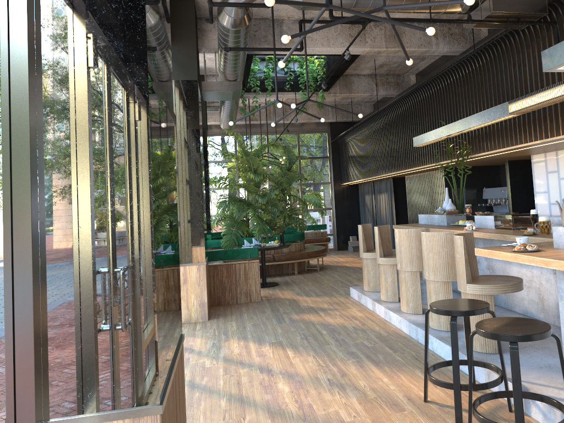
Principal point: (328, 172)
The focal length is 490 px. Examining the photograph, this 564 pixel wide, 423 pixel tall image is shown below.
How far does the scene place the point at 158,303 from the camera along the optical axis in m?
1.84

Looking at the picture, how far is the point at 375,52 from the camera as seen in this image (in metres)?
8.27

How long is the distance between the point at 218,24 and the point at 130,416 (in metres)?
4.80

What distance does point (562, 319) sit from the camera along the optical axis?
343 cm

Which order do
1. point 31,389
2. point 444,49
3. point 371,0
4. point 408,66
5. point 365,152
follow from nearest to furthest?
1. point 31,389
2. point 371,0
3. point 444,49
4. point 408,66
5. point 365,152

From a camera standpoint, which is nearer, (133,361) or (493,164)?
(133,361)

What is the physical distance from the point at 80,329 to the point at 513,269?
4.75 metres

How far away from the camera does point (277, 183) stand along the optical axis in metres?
11.6

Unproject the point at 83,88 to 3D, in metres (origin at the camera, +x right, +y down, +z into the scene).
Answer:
(-0.89, -0.30, 1.78)

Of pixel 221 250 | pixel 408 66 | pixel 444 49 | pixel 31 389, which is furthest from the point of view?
pixel 408 66

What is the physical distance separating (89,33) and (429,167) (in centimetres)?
778

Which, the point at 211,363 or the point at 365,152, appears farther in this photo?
the point at 365,152

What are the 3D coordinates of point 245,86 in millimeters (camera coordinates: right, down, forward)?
(-1750, -1821, 10329)

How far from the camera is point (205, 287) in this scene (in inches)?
258

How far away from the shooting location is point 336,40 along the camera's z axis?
799cm

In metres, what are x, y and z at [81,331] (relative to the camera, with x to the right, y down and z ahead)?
(-0.87, 0.56, 1.72)

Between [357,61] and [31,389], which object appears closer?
[31,389]

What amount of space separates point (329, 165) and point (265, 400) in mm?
11929

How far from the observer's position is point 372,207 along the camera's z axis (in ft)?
45.6

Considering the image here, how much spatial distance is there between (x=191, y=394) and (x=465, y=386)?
2.17 metres

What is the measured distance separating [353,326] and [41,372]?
4.43m

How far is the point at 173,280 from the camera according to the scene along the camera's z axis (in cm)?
239

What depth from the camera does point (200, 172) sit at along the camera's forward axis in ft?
21.9
